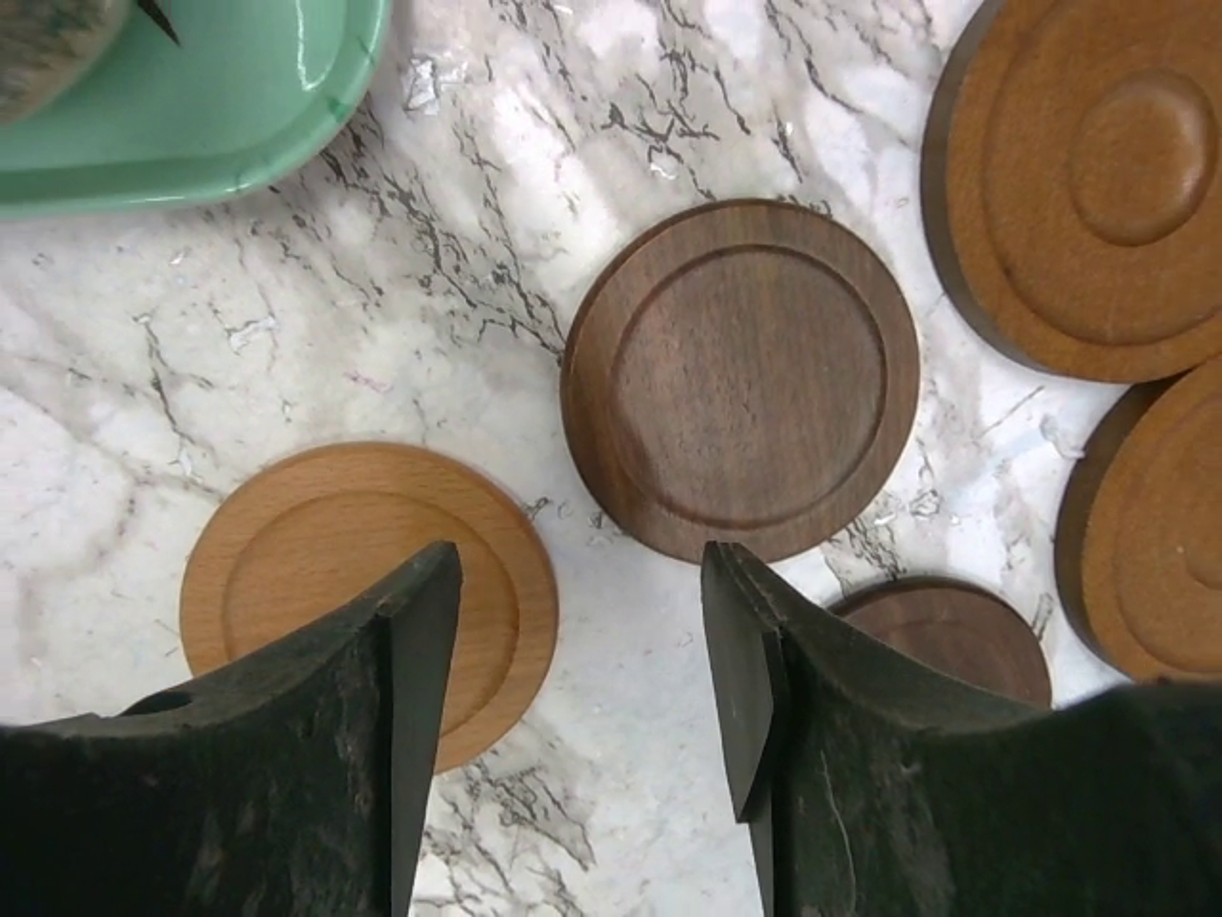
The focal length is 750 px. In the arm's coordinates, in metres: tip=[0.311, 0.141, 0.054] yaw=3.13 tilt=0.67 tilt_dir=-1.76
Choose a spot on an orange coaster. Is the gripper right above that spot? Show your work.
Orange coaster: pixel (333, 516)
Going straight down, the gripper lands at: (561, 498)
Offset right in the image: about -0.054 m
Offset up in the image: about -0.001 m
Image right, in the arm's axes = (cos(yaw), sin(yaw)) = (cos(3.13), sin(3.13)) = (-1.000, 0.012)
Image up, in the arm's axes = (-sin(yaw), cos(yaw)) = (-0.012, -1.000)
Move = offset right * image right + offset up * image up = -0.054 * (-1.000, 0.012) + (-0.001) * (-0.012, -1.000) = (0.054, 0.000) m
New position = tip + move = (0.311, 0.141) + (0.054, 0.000) = (0.365, 0.141) m
Distance to move = sqrt(0.054^2 + 0.000^2) = 0.054 m
Lined up (within 0.02 m)? 0.054 >= 0.02, so no
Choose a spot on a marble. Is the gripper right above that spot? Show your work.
Marble: pixel (388, 295)
Going straight down, the gripper lands at: (561, 498)
Offset right in the image: about -0.039 m
Offset up in the image: about 0.050 m
Image right, in the arm's axes = (cos(yaw), sin(yaw)) = (cos(3.13), sin(3.13)) = (-1.000, 0.012)
Image up, in the arm's axes = (-sin(yaw), cos(yaw)) = (-0.012, -1.000)
Move = offset right * image right + offset up * image up = -0.039 * (-1.000, 0.012) + 0.050 * (-0.012, -1.000) = (0.038, -0.050) m
New position = tip + move = (0.311, 0.141) + (0.038, -0.050) = (0.349, 0.091) m
Distance to move = sqrt(0.038^2 + (-0.050)^2) = 0.063 m
Lined up (within 0.02 m)? 0.063 >= 0.02, so no
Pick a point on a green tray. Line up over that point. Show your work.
Green tray: pixel (201, 123)
Going straight down, the gripper lands at: (561, 498)
Offset right in the image: about -0.073 m
Offset up in the image: about 0.085 m
Image right, in the arm's axes = (cos(yaw), sin(yaw)) = (cos(3.13), sin(3.13)) = (-1.000, 0.012)
Image up, in the arm's axes = (-sin(yaw), cos(yaw)) = (-0.012, -1.000)
Move = offset right * image right + offset up * image up = -0.073 * (-1.000, 0.012) + 0.085 * (-0.012, -1.000) = (0.072, -0.086) m
New position = tip + move = (0.311, 0.141) + (0.072, -0.086) = (0.383, 0.055) m
Distance to move = sqrt(0.072^2 + (-0.086)^2) = 0.112 m
Lined up before the move (within 0.02 m)? 0.112 >= 0.02, so no
